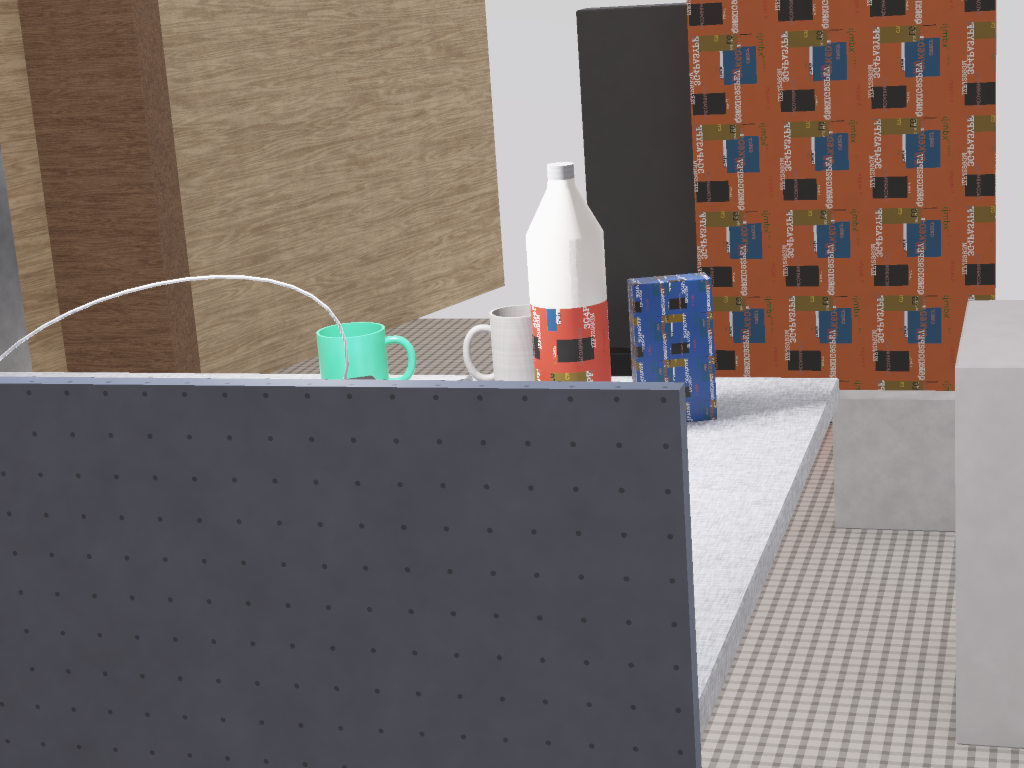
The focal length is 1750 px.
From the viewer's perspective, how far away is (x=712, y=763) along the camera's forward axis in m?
3.191

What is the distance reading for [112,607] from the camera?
135.1cm

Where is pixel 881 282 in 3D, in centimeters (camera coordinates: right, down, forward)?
(107.2, -29.5, 508.6)

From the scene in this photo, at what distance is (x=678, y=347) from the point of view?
2.019m

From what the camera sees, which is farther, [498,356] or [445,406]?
[498,356]

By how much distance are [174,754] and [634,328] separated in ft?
2.735

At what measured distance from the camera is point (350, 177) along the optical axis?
6.618 m

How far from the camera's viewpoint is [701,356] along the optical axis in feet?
6.641

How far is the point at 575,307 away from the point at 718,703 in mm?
1668

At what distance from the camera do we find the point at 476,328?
2.182 meters

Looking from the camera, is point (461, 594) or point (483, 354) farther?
point (483, 354)

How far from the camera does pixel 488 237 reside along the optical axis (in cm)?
744.5

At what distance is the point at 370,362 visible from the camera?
2.190 meters

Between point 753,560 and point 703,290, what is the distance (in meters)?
0.491

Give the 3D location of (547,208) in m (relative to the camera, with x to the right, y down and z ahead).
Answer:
(0.040, -0.196, 1.955)

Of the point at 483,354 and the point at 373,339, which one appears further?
the point at 483,354

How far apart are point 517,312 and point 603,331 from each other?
251mm
